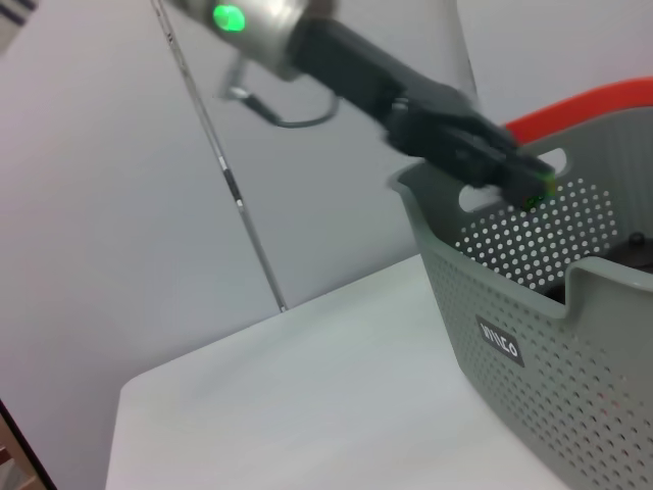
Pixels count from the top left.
pixel (507, 22) camera range = 71 centimeters
pixel (355, 407) camera range = 58 centimeters
pixel (201, 343) camera range = 84 centimeters
pixel (57, 336) camera range = 81 centimeters
pixel (364, 102) camera range = 44 centimeters
